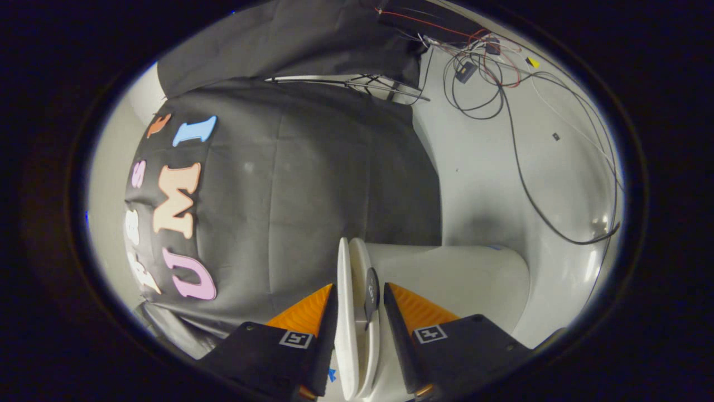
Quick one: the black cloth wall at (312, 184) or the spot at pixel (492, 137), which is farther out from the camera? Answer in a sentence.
The black cloth wall at (312, 184) is deeper.
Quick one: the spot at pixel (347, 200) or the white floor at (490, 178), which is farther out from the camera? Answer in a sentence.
The spot at pixel (347, 200) is deeper.
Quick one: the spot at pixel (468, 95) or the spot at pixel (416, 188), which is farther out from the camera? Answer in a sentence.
The spot at pixel (416, 188) is deeper.
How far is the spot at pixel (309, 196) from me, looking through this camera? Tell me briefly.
Estimated at 57.3 cm.
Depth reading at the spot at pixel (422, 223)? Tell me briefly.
56.6 cm, roughly.
